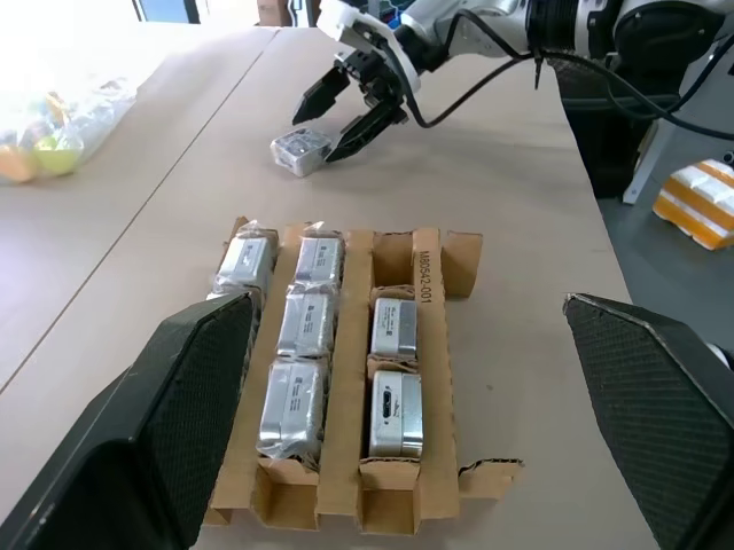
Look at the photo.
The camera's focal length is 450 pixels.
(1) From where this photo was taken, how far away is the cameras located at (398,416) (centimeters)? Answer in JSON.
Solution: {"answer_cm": 20.0}
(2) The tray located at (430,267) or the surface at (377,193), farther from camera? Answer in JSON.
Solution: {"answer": "surface at (377,193)"}
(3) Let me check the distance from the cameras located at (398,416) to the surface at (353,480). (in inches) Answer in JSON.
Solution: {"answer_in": 1.3}
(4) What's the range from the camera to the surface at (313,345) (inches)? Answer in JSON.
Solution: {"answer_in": 8.8}
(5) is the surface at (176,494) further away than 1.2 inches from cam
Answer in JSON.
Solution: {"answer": true}
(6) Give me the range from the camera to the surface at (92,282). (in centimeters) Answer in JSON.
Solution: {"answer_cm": 30.5}
